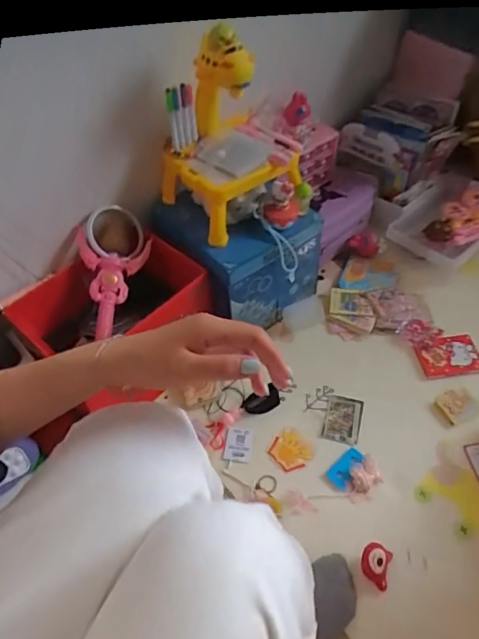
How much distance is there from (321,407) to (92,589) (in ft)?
1.961

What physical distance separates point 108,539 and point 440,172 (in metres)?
1.085

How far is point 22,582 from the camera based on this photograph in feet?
1.176

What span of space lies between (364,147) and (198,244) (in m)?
0.543

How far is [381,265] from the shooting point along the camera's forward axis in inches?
44.89

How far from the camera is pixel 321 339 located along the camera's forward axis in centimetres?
100.2

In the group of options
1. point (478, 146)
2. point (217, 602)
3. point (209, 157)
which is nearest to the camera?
point (217, 602)

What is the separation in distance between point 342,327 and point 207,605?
755 mm

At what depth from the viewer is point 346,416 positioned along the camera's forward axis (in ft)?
2.890

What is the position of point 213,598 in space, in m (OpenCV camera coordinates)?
(-0.017, 0.180, 0.312)

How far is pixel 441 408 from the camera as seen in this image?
868 mm

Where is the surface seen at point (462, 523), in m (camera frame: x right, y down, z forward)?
(0.340, 0.311, 0.738)

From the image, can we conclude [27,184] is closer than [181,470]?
No

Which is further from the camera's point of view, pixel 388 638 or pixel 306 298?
pixel 306 298

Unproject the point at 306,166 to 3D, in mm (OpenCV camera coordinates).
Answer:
(151, -345, 1096)

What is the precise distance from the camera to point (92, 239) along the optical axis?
0.857 m

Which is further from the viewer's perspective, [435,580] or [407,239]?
[407,239]

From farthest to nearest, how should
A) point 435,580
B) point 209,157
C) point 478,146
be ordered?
point 478,146, point 209,157, point 435,580

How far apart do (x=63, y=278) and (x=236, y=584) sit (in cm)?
68.5

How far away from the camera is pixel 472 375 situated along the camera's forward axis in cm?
89.8

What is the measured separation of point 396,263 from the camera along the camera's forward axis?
1.117 m

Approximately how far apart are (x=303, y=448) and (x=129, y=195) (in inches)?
21.71

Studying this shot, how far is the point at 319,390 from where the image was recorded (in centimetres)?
91.8
